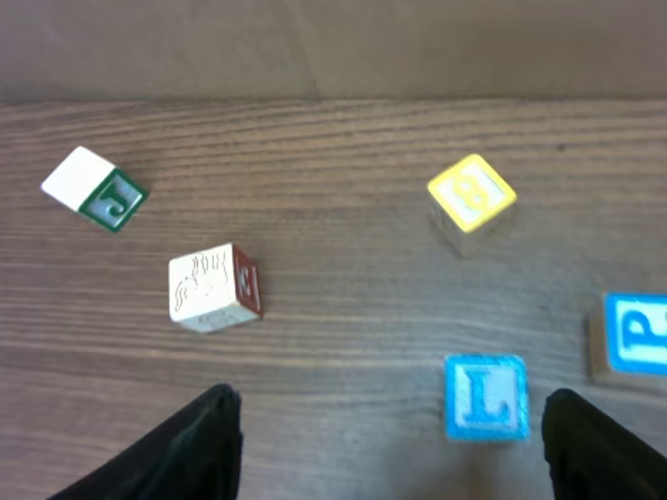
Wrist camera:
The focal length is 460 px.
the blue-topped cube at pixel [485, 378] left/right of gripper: right
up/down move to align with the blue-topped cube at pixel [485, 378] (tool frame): 4.8cm down
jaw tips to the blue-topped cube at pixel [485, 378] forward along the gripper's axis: 6.6cm
